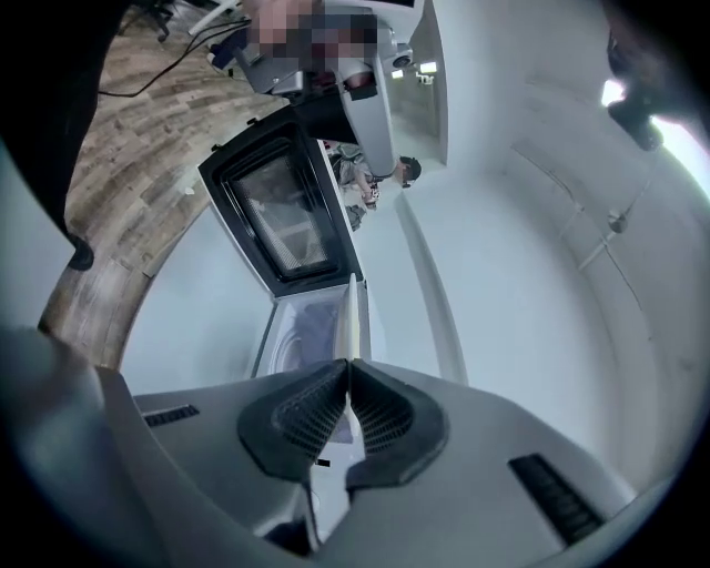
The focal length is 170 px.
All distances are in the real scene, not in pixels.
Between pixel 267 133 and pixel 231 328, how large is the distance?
1.213ft

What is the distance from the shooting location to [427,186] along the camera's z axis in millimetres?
2071

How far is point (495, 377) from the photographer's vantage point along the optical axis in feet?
2.880

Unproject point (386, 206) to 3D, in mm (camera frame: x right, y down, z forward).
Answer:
(488, -1052, 2291)

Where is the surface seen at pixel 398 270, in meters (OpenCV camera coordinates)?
(0.478, -0.097, 1.704)

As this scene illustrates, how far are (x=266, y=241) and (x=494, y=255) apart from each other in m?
1.831

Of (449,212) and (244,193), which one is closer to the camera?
(244,193)

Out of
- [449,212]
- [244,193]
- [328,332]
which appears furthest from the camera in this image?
[449,212]

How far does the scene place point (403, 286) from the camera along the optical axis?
1.595 metres

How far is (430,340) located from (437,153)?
2.760m

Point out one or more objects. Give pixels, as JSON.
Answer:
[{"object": "plate", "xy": [351, 314]}]

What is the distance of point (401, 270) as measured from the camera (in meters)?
1.695

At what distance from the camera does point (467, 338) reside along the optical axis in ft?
3.537

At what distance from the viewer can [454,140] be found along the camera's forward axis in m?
1.614

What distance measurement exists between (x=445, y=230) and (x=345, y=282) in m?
1.695

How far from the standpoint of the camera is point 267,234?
1.085 ft

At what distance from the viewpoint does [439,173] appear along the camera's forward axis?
1.987 meters

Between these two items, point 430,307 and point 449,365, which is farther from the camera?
point 430,307
